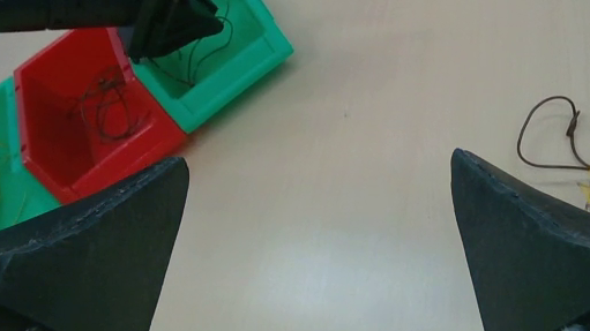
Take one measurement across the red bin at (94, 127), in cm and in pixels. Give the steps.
Physical size ≈ 11.9 cm
Edges: (23, 158), (138, 81)
Size in pixels = √((138 − 23)² + (158 − 81)²) = 138 px
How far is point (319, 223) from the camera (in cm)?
33.5
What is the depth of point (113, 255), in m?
0.098
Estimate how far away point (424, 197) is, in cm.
31.5
